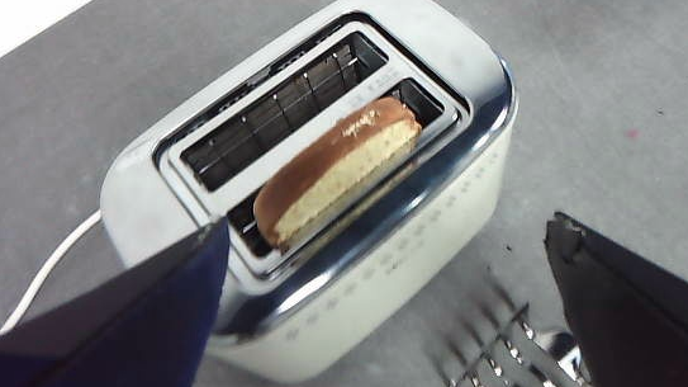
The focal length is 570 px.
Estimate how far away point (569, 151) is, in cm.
52.6
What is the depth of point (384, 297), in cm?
39.8
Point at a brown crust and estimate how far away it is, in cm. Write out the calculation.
Position in the image: (356, 128)
Endpoints: (258, 224), (402, 104)
Span in pixels = sqrt((402 - 258)**2 + (224 - 104)**2) = 187 px
True span ~ 9.7 cm
Distance from the camera = focal length * true span / span in pixels = 570 * 9.7 / 187 = 29.6 cm
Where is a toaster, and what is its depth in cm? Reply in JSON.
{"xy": [302, 303], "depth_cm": 30.5}
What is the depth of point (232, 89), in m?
0.373
